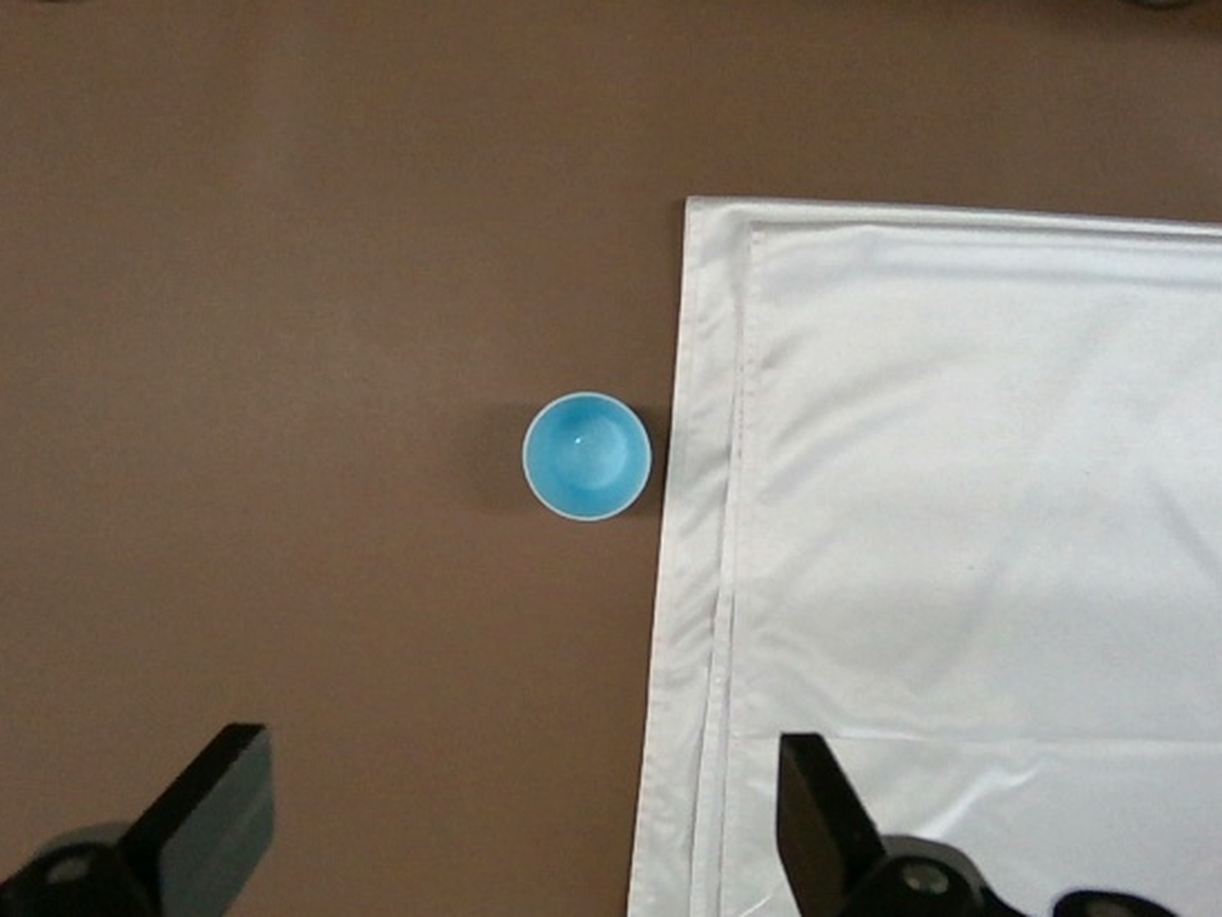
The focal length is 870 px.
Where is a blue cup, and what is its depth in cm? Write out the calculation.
Position in the image: (586, 446)
Endpoints: (524, 456), (651, 456)
Apparent size = 651 - 524 = 127 px
True size ~ 8.2 cm
Depth = focal length * true size / apparent size = 870 * 8.2 / 127 = 56.2 cm
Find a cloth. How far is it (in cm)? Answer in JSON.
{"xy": [978, 504], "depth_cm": 58.9}
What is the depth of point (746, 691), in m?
0.596
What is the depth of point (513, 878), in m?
0.605
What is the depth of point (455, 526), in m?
0.604
